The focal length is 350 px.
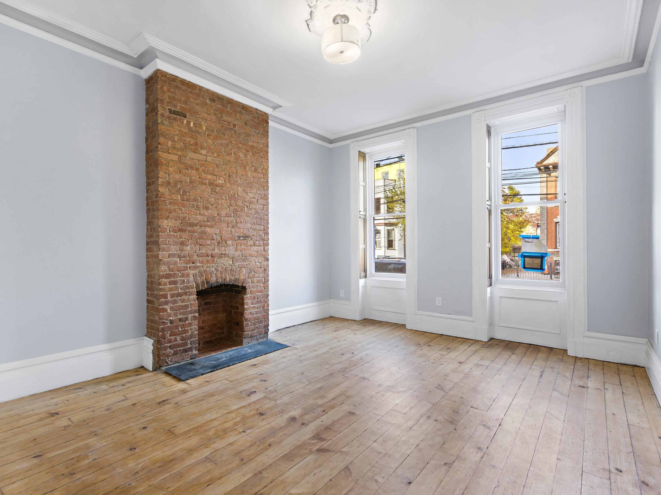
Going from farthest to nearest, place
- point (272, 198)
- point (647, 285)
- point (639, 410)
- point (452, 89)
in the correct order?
point (272, 198) → point (452, 89) → point (647, 285) → point (639, 410)

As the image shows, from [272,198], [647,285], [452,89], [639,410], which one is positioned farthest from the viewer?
[272,198]

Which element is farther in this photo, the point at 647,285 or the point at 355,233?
the point at 355,233

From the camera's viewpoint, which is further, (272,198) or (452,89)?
(272,198)

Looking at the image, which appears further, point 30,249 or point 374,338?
point 374,338

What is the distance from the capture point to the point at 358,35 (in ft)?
9.16

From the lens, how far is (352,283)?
18.6 ft

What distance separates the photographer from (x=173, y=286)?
344 cm

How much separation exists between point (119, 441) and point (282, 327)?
2964mm

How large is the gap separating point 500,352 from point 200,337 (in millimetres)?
3493

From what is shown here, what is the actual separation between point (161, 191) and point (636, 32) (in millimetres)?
4483

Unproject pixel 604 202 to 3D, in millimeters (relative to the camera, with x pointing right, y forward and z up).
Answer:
(2842, 3668, 462)

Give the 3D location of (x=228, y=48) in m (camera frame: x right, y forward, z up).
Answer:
(-0.97, 3.27, 1.88)

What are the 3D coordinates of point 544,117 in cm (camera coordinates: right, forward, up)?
(258, 425, 157)

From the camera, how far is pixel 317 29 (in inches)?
115

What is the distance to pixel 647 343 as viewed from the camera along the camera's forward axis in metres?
3.43

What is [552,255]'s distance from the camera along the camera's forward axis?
424 centimetres

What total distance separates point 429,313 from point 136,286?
367 centimetres

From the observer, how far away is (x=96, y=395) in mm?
2799

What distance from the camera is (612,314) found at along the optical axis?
3.64 meters

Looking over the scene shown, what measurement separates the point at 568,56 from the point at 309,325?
175 inches

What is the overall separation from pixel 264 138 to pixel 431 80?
6.86 ft

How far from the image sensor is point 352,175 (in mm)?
5715
